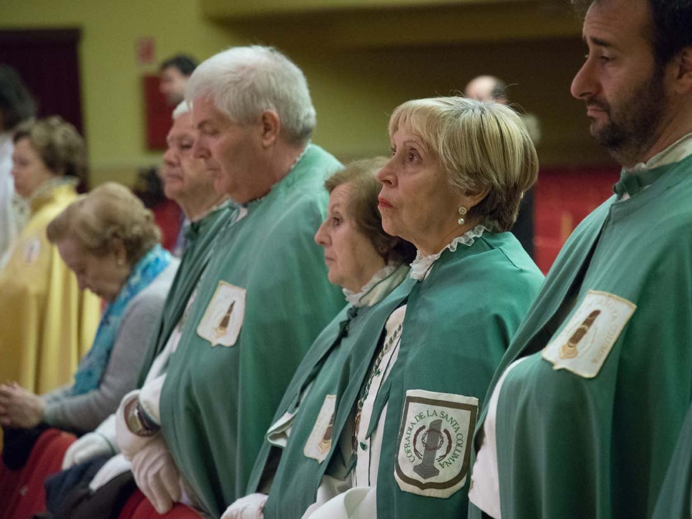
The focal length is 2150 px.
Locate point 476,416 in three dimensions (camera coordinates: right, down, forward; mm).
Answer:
(246, 297, 4062)

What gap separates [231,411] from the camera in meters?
5.82

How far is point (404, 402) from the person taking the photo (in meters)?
4.14

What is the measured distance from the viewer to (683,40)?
3357mm

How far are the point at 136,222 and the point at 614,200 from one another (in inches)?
171

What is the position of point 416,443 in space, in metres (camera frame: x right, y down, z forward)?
(0.13, 0.34, 4.03)

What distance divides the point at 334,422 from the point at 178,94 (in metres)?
8.62

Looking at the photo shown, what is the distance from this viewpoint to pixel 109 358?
25.4 ft

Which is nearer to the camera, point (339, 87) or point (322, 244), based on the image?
point (322, 244)

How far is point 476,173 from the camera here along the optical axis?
4258mm

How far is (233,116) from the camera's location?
20.2 feet

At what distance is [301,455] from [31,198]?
5356 millimetres

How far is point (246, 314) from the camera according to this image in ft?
18.9

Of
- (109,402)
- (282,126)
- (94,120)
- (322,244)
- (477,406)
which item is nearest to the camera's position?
(477,406)

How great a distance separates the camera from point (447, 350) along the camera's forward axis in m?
4.13

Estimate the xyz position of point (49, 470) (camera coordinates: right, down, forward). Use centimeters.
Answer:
(-103, 73, 749)

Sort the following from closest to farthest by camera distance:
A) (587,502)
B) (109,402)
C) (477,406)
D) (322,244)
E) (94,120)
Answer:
(587,502)
(477,406)
(322,244)
(109,402)
(94,120)

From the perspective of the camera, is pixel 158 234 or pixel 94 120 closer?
pixel 158 234

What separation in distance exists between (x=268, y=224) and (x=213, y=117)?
35 cm

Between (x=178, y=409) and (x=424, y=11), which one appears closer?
(x=178, y=409)

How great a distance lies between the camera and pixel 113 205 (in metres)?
7.86

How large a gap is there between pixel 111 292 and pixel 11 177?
10.9ft

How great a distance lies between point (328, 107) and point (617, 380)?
23009 millimetres
